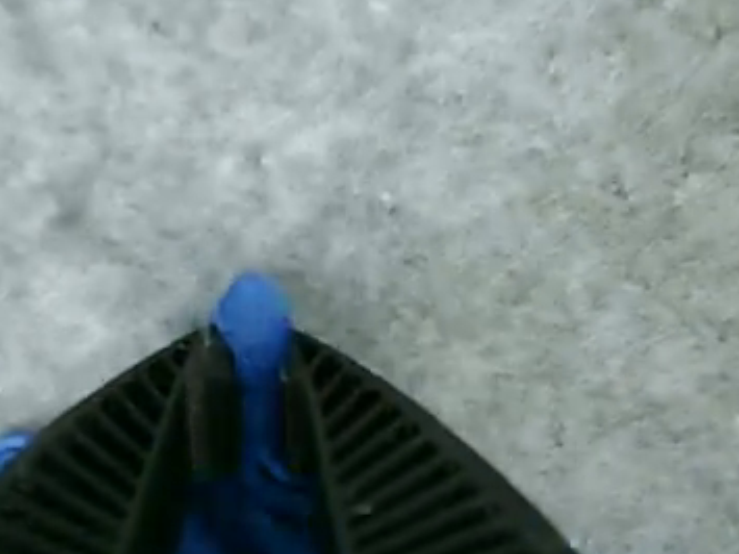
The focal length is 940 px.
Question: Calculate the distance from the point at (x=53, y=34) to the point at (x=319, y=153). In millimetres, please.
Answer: They're about 36 millimetres apart.

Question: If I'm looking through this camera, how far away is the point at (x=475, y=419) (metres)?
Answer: 0.138 metres.

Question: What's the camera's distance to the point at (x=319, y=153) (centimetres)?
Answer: 12.1 centimetres, roughly.

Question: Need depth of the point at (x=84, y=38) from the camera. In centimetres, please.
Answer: It's roughly 10.9 centimetres from the lens.

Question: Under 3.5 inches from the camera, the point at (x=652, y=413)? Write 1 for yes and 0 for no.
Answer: 0

